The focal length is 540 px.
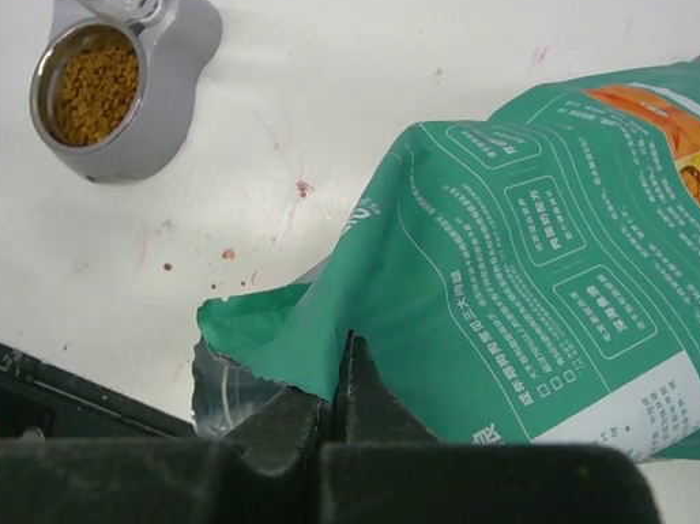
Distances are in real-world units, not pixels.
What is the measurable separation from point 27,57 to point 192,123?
242mm

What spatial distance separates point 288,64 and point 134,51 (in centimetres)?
15.4

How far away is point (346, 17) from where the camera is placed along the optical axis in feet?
1.612

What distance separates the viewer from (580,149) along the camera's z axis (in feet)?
0.707

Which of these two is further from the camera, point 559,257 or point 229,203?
point 229,203

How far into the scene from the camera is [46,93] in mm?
533

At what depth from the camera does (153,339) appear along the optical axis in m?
0.511

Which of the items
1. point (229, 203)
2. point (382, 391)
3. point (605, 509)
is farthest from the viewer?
point (229, 203)

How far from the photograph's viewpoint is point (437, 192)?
187 millimetres

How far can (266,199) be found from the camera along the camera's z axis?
492mm

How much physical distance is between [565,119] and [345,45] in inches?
12.17

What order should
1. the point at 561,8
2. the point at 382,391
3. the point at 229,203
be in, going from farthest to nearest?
1. the point at 229,203
2. the point at 561,8
3. the point at 382,391

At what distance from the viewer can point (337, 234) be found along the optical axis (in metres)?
0.467

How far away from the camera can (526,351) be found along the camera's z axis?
0.570ft

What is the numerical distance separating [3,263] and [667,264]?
24.68 inches

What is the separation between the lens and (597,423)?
6.67 inches

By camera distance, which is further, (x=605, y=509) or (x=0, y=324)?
(x=0, y=324)

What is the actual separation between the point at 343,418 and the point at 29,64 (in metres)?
0.676

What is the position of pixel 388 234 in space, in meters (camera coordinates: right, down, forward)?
(0.012, -0.008, 0.166)

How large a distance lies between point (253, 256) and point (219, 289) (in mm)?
45

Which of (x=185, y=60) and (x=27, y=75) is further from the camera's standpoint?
(x=27, y=75)

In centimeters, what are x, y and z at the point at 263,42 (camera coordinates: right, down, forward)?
(-8.2, -20.9, 51.5)

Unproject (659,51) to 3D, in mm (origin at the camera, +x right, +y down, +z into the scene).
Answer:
(238, -162, 404)
